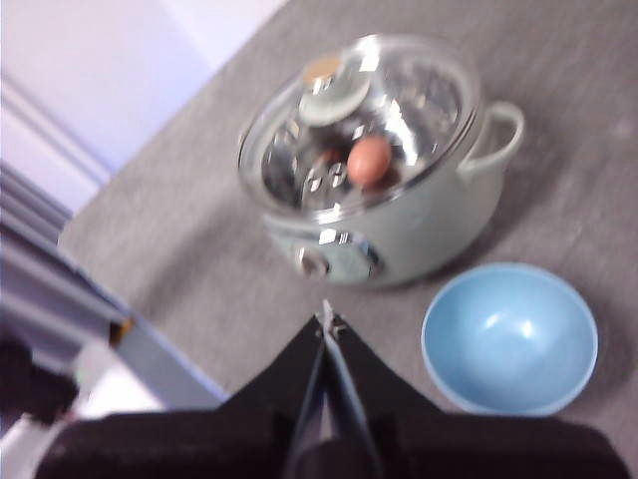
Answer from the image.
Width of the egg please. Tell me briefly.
Roughly 4.4 cm.

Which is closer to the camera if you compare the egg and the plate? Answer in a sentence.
I'd say the plate.

